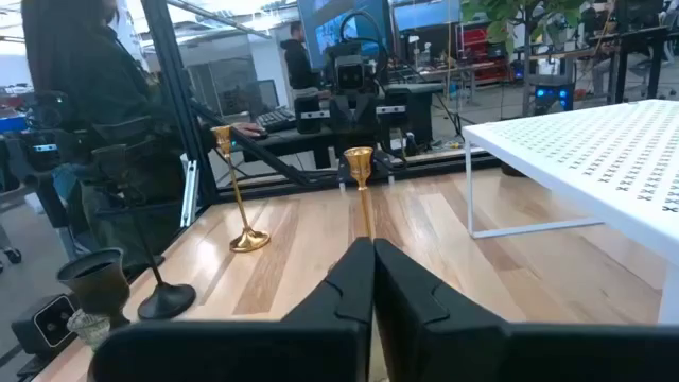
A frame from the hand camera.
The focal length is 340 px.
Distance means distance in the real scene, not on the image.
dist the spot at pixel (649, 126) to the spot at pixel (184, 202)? About 73.4 centimeters.
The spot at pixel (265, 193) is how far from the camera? It's about 78.8 centimeters away.
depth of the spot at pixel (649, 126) Depth: 31.6 centimeters.
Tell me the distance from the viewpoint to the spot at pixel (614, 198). Depth: 19.4 centimeters.
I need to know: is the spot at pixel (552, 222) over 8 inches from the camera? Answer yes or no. Yes.
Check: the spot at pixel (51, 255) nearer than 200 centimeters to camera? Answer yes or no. No.
